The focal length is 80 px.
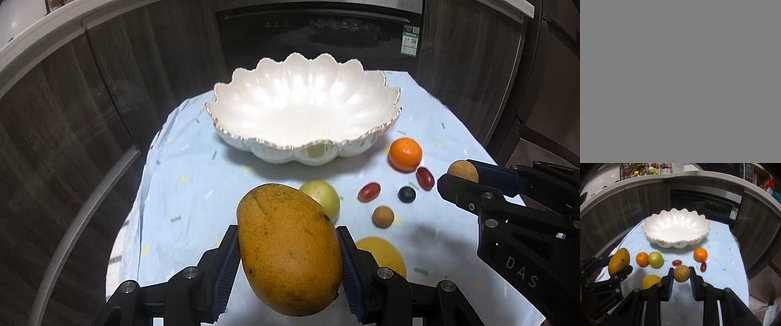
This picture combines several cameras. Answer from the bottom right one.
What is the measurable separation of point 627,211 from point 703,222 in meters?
0.53

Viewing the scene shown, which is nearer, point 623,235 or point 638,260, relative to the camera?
point 638,260

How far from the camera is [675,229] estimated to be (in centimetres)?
36.6

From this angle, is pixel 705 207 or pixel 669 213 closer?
pixel 669 213

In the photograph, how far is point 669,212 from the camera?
391 mm

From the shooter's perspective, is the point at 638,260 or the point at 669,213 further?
the point at 669,213

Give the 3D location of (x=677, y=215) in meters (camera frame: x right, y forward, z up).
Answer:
(-0.021, 0.397, 0.186)

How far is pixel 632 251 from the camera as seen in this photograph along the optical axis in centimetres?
26.6

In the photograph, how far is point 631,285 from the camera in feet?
0.58

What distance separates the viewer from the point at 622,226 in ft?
1.43

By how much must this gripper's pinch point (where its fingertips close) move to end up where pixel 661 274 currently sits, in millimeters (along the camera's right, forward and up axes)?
(-59, 83, -38)

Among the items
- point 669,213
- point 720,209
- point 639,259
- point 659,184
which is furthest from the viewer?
point 659,184

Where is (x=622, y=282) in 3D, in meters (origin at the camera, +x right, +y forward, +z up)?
(-0.189, 0.176, -0.105)

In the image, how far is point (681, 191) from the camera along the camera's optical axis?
50.8 cm

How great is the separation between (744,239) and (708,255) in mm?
391

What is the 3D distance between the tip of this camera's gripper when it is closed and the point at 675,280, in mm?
88

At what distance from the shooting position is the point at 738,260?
9.12 inches

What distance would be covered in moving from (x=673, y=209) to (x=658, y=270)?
0.34 meters

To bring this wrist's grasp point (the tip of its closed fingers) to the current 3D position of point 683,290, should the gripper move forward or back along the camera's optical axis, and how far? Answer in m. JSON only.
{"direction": "forward", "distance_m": 0.052}

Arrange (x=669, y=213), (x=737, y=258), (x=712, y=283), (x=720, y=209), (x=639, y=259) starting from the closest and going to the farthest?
(x=712, y=283) < (x=639, y=259) < (x=737, y=258) < (x=669, y=213) < (x=720, y=209)

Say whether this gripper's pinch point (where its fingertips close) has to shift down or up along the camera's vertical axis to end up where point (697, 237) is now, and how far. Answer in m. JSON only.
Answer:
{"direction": "up", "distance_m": 0.086}

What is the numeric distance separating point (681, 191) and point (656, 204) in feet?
0.83

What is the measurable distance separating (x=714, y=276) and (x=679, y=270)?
0.15 metres

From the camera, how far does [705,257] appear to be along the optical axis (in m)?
0.23

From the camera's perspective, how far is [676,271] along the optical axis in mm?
105

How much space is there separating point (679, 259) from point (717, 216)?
430 mm

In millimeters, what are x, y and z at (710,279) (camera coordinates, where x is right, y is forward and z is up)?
(81, 199, -86)
